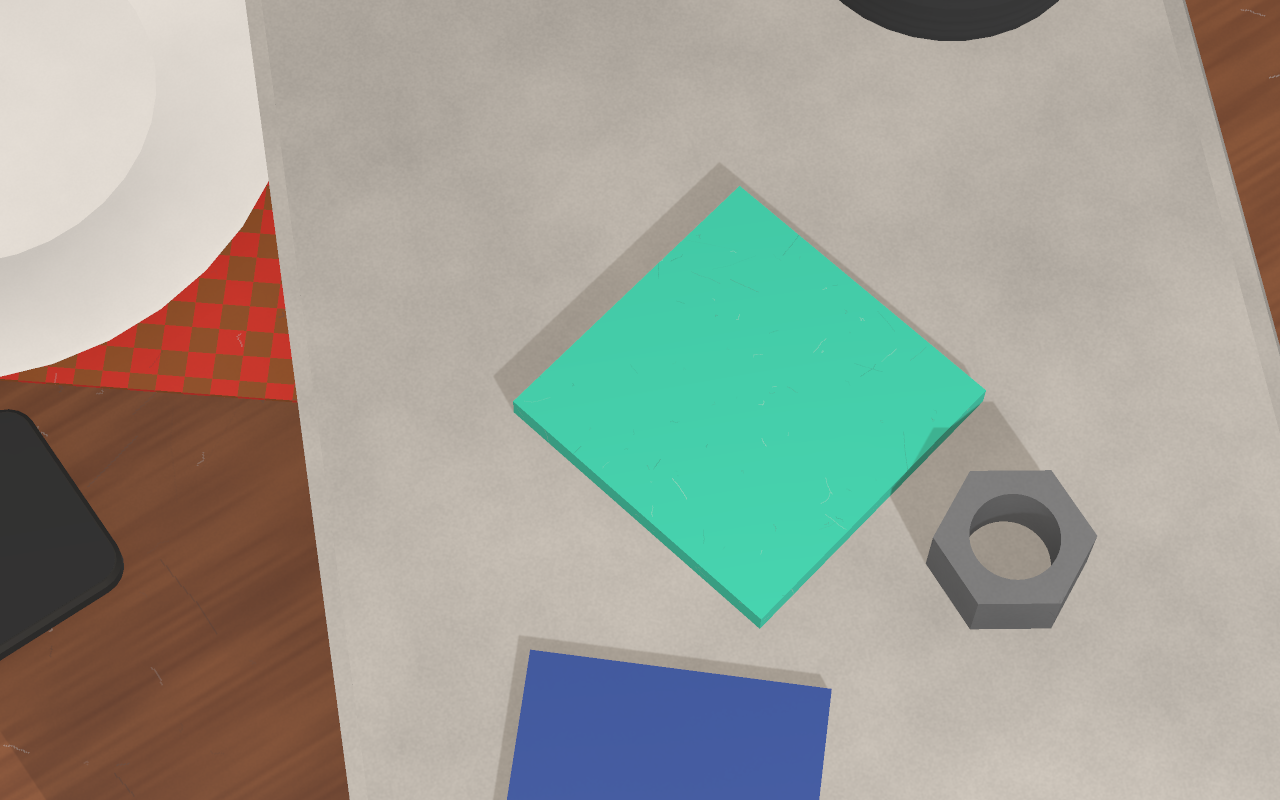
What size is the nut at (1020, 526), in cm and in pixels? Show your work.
Actual size ≈ 4.0 cm
Opposite edges: (968, 626), (1051, 470)
Apparent size = sqrt((1051 - 968)^2 + (626 - 470)^2) = 177 px
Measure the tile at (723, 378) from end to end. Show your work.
Actual size ≈ 7.9 cm
Opposite edges: (627, 293), (874, 511)
Apparent size = sqrt((874 - 627)^2 + (511 - 293)^2) = 329 px
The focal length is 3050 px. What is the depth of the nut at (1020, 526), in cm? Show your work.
Depth = focal length * actual size / apparent size = 3050 * 4.0 / 177 = 68.9 cm
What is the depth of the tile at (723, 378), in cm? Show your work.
Depth = focal length * actual size / apparent size = 3050 * 7.9 / 329 = 73.2 cm
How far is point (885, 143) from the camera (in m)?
0.745
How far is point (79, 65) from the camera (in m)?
1.046
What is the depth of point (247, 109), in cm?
103.0
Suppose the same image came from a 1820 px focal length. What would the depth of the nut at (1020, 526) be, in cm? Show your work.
Depth = focal length * actual size / apparent size = 1820 * 4.0 / 177 = 41.1 cm
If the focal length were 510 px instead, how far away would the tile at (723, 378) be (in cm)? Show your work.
Depth = focal length * actual size / apparent size = 510 * 7.9 / 329 = 12.2 cm
